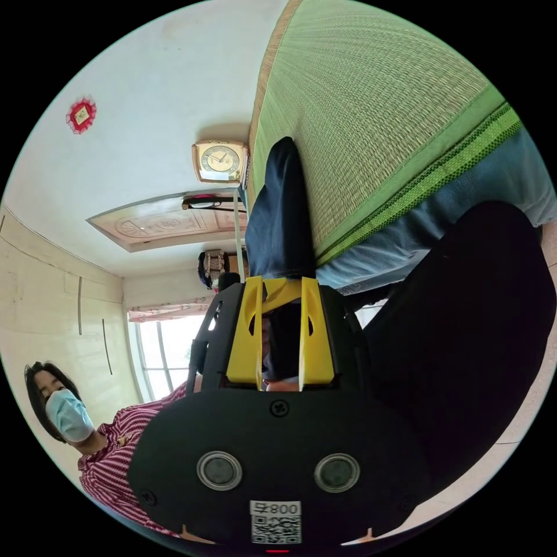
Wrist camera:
For this image, determine the depth of the pants @ (281, 214). Round it. Use a full sentence.
The distance from the camera to the pants @ (281, 214) comes out to 0.3 meters.
Which one is more distant from the lens: the blue sheet @ (406, 238) or the point at (149, 256)? Use a full sentence.
Measured from the camera, the farther of the blue sheet @ (406, 238) and the point at (149, 256) is the point at (149, 256).
Which has the lower depth value, the point at (361, 252) or the point at (201, 183)? Use a full sentence.
Looking at the point at (361, 252) and the point at (201, 183), the camera sits closer to the point at (361, 252).
What's the distance from my viewpoint to the point at (192, 202)? Round it. Use a full sentence.
From the lens, the point at (192, 202) is about 1.6 meters away.
